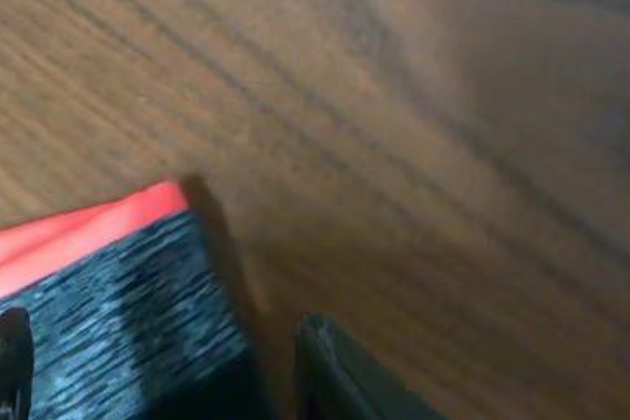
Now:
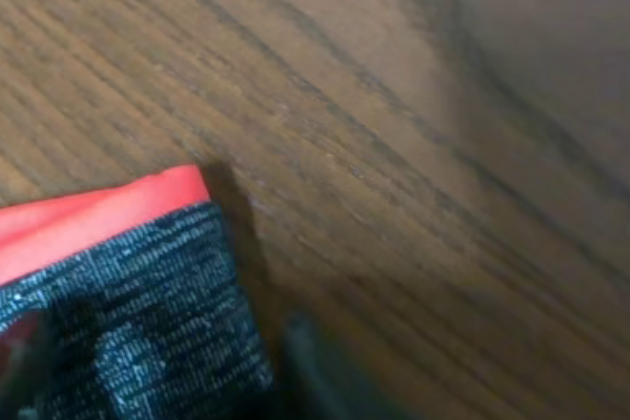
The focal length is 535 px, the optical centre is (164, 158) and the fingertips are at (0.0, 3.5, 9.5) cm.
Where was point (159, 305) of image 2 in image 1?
[152, 294]
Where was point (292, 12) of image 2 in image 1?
[251, 47]
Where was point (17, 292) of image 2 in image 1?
[37, 292]
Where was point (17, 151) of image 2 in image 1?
[29, 177]
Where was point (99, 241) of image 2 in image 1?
[100, 248]
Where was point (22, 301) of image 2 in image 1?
[41, 298]
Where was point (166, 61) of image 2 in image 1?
[148, 94]
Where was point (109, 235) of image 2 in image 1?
[107, 242]
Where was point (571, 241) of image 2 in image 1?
[479, 224]
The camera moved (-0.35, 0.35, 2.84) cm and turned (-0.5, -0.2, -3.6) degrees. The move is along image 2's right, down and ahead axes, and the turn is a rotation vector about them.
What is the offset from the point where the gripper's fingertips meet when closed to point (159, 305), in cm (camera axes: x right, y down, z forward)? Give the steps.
Same point in image 1: (152, 294)
Lens distortion: small
Without the rotation = (152, 294) rotated by (0.5, 0.2, 3.6) degrees = (146, 288)
Shift in y = 288 - 305 = -17 px
Pixels from centre = 288 - 158 = 130 px
Depth = (focal length * move down - pixels from centre * move ahead) / shift = (535 * 0.35 - 130 * 2.84) / (-17) = (187.25 - 369.2) / (-17) = -181.95 / (-17) = 10.7 cm
Right of the camera = (x - centre x) * depth / focal length = (159 - 164) * 10.7 / 535 = -0.1 cm
Down from the camera = (y - centre y) * depth / focal length = (305 - 158) * 10.7 / 535 = 2.9 cm
From the fingertips = (right, down, depth) - fingertips = (-0.1, 2.9, 10.7) - (0.0, 3.5, 9.5) = (-0.1, -0.6, 1.2) cm
Between the fingers? maybe
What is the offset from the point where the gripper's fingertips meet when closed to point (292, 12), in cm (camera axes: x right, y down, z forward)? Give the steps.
Same point in image 1: (251, 47)
Lens distortion: small
Without the rotation = (251, 47) rotated by (0.5, 0.2, 3.6) degrees = (260, 48)
Shift in y = 48 - 12 = 36 px
Pixels from centre = 48 - 158 = -110 px
Depth = (focal length * move down - pixels from centre * move ahead) / shift = (535 * 0.35 - (-110) * 2.84) / 36 = (187.25 - (-312.4)) / 36 = 499.65 / 36 = 13.9 cm
Right of the camera = (x - centre x) * depth / focal length = (292 - 164) * 13.9 / 535 = 3.3 cm
Down from the camera = (y - centre y) * depth / focal length = (12 - 158) * 13.9 / 535 = -3.8 cm
From the fingertips = (right, down, depth) - fingertips = (3.3, -3.8, 13.9) - (0.0, 3.5, 9.5) = (3.3, -7.3, 4.4) cm
Between the fingers? no
